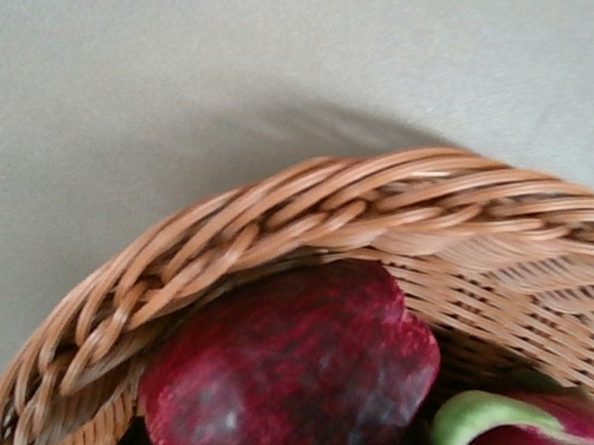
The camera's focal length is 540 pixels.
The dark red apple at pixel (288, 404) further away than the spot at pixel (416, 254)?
No.

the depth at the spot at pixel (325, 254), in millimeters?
152 millimeters.

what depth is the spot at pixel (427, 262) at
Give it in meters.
0.192 meters.

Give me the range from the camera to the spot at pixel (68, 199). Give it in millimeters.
180 millimeters.

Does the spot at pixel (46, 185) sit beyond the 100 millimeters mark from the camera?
Yes.

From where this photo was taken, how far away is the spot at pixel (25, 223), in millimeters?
181 millimeters.

